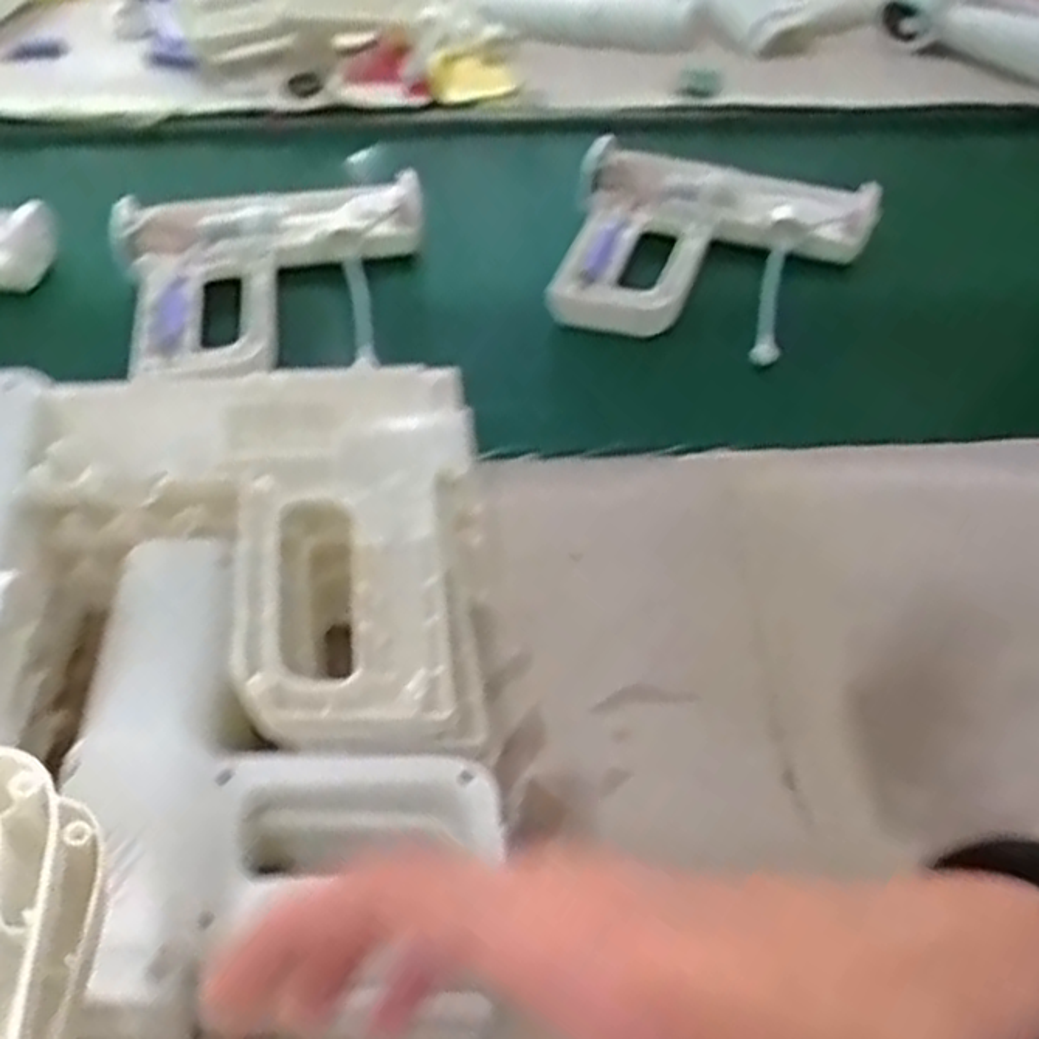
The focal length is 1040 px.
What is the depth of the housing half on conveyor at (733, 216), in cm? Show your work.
Edge pixels: (579, 176), (870, 238)
True span ≈ 21.2 cm
Apparent span = √((870 − 579)² + (238 − 176)²) = 298 px
Distance = focal length × true span ÷ apparent span = 1040 × 21.2 ÷ 298 = 74.0 cm
